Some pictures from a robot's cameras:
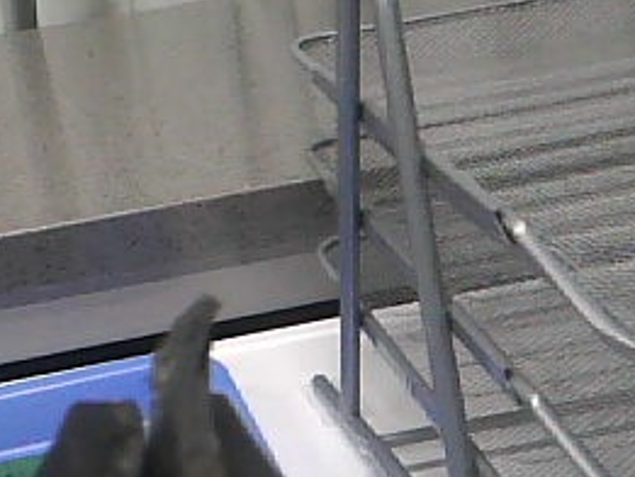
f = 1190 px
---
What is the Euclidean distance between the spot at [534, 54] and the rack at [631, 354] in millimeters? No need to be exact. About 331 millimetres.
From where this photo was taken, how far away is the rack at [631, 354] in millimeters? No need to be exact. The rack at [631, 354] sits about 369 millimetres away.
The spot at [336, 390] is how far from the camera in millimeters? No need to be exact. It's roughly 661 millimetres from the lens.
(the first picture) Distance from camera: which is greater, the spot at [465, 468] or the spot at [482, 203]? The spot at [465, 468] is deeper.
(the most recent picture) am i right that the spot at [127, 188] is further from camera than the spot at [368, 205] Yes.
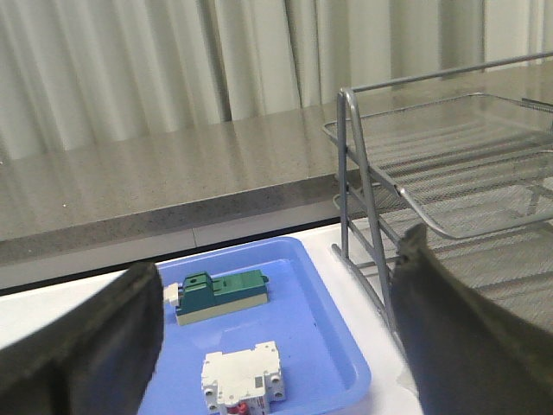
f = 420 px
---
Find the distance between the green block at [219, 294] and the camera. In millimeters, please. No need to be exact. The camera is 539 millimetres from the green block at [219, 294].
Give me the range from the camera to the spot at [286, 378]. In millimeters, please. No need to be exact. 435 millimetres, roughly.
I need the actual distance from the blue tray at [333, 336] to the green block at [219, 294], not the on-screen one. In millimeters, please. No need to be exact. Close to 158 millimetres.
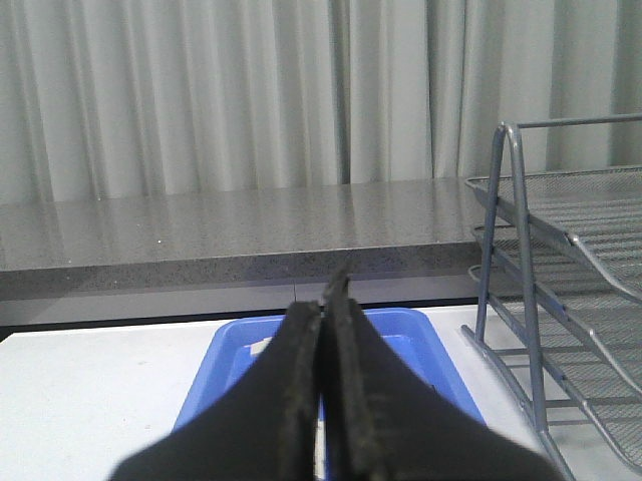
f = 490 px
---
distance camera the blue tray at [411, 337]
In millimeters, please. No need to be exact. That's 601 millimetres.
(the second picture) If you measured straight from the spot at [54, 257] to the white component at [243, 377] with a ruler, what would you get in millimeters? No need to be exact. It comes to 440 millimetres.
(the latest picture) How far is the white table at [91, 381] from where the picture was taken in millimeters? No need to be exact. 567 millimetres from the camera.
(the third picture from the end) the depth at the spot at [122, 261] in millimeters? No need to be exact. I'd say 707 millimetres.
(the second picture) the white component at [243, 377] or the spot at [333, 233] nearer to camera The white component at [243, 377] is closer.
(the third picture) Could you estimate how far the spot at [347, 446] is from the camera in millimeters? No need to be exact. The spot at [347, 446] sits about 68 millimetres away.
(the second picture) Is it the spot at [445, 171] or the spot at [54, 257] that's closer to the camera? The closer one is the spot at [445, 171].
